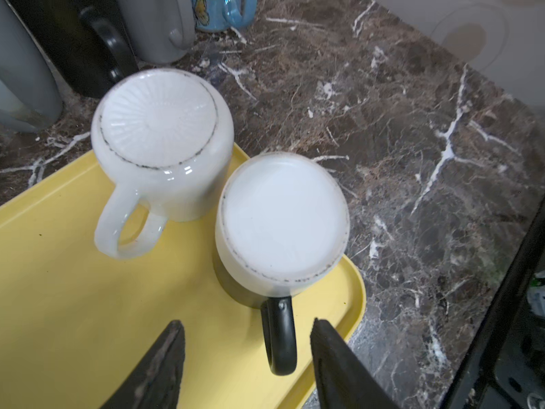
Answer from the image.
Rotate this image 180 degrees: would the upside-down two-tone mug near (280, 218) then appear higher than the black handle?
no
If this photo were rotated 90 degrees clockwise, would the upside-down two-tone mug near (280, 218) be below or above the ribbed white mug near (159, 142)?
below
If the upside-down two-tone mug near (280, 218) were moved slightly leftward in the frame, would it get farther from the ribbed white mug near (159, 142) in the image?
no
